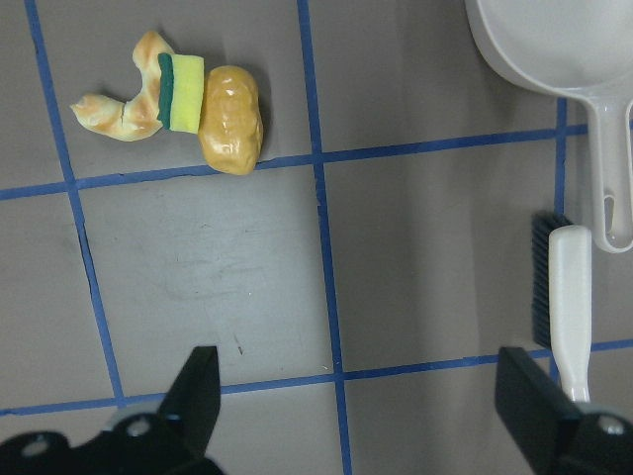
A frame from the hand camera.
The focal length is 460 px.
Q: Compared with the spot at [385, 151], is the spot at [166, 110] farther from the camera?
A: nope
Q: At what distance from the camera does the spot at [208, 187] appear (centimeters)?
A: 44.7 cm
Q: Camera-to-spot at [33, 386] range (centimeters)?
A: 47.6 cm
